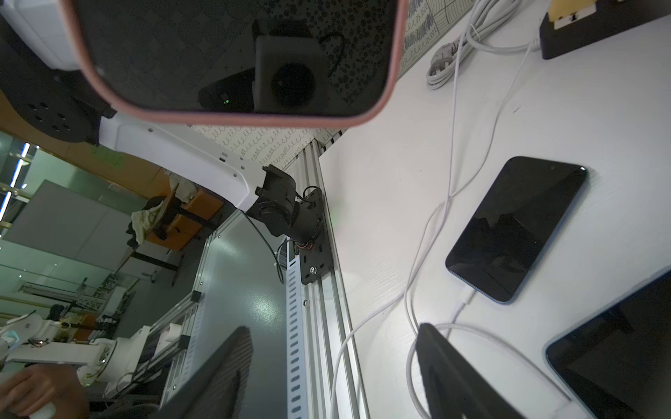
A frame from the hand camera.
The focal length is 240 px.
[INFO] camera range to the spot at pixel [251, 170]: 366 millimeters
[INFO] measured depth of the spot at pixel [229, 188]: 354 millimeters
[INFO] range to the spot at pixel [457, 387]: 66 millimeters
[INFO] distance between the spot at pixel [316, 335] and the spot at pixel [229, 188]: 249 millimeters
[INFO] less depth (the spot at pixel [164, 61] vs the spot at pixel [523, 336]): the spot at pixel [164, 61]
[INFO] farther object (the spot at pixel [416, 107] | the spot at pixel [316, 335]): the spot at pixel [416, 107]
